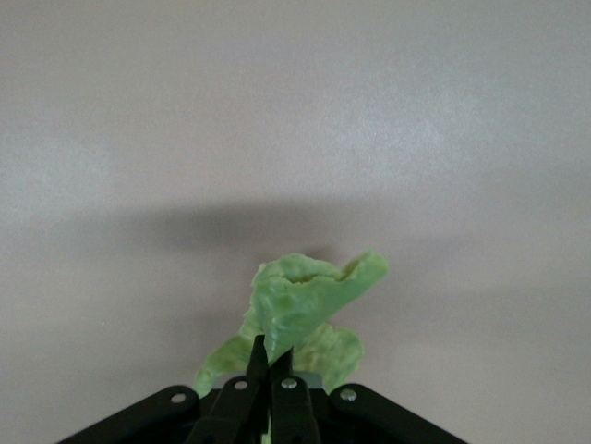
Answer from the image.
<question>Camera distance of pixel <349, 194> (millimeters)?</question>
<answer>200</answer>
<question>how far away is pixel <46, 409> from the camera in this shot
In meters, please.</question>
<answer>0.232</answer>
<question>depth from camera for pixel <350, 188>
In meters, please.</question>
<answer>0.200</answer>
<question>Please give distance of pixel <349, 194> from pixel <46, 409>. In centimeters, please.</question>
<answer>23.9</answer>
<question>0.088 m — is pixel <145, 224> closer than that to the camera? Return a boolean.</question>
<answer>False</answer>
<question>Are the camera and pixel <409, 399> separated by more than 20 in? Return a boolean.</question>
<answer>False</answer>
